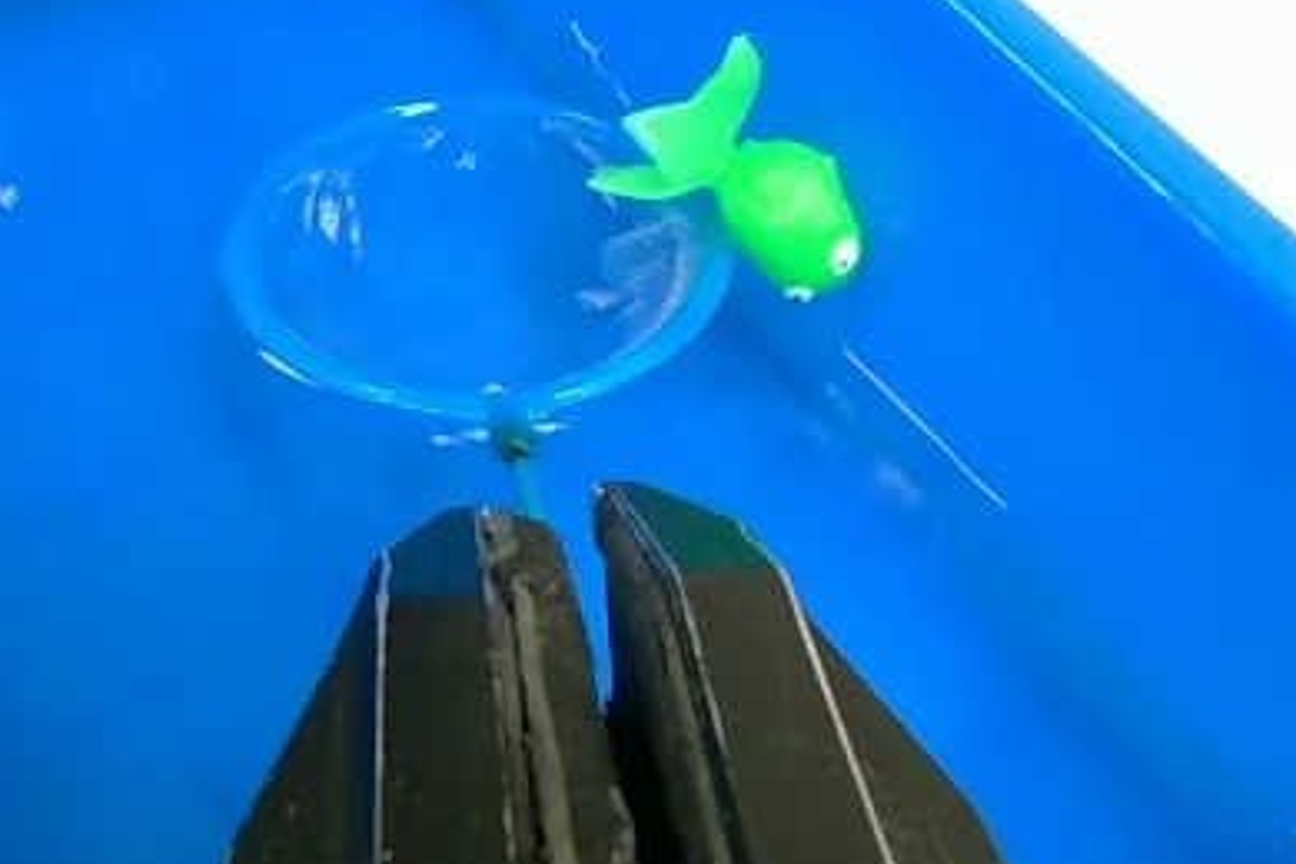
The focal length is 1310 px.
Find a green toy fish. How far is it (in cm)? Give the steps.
Location: (789, 217)
Endpoints: (667, 108), (803, 297)
Size in pixels = √((803 - 667)² + (297 - 108)²) = 233 px
Physical size ≈ 3.3 cm
Distance from the camera = focal length × physical size / size in pixels = 1310 × 3.3 / 233 = 18.6 cm
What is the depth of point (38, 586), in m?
0.17
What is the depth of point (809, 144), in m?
0.18
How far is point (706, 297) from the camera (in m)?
0.18
